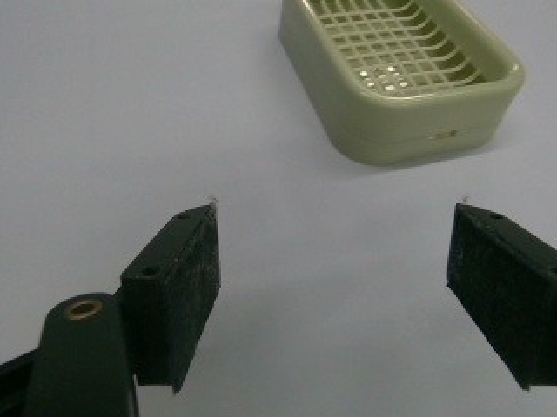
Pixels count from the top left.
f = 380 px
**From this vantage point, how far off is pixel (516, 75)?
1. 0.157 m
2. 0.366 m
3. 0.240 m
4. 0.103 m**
1

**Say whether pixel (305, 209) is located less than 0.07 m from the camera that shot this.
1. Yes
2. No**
2

